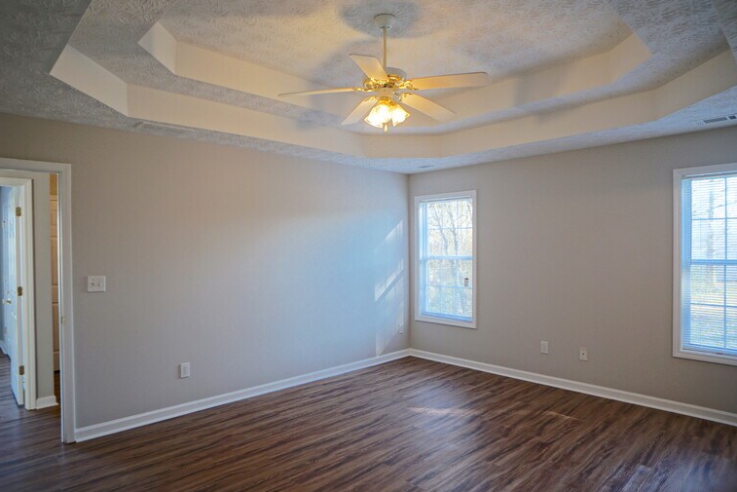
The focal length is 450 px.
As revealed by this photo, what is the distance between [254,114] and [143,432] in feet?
9.05

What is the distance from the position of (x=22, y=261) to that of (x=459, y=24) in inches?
171

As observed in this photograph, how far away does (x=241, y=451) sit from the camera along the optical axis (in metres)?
3.20

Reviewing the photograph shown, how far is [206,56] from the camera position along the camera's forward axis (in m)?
3.16

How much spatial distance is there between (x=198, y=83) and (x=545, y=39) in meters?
2.40

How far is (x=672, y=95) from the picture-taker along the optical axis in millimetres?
3360

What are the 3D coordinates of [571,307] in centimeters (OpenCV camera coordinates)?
(206, 62, 462)

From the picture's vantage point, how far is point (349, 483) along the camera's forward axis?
278 centimetres

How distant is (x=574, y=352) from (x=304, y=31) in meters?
3.87

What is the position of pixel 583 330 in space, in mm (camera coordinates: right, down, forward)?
(2134, 843, 4526)

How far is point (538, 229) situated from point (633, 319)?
1.24m

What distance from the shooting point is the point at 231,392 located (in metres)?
4.22

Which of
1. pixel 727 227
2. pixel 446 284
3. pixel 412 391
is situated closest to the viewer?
pixel 727 227

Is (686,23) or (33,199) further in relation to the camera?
(33,199)

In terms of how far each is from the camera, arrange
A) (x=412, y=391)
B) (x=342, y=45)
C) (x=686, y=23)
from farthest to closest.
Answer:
(x=412, y=391), (x=342, y=45), (x=686, y=23)

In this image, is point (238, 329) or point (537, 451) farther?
point (238, 329)

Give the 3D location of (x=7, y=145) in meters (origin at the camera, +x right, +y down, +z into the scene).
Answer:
(-2.48, -0.69, 3.08)

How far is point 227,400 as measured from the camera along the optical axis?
4.17 m

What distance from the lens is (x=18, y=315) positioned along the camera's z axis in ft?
13.8

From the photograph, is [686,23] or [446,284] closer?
[686,23]

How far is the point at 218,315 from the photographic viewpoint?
4.15 metres

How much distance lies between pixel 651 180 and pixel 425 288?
9.23ft

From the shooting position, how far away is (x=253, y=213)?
4400 mm
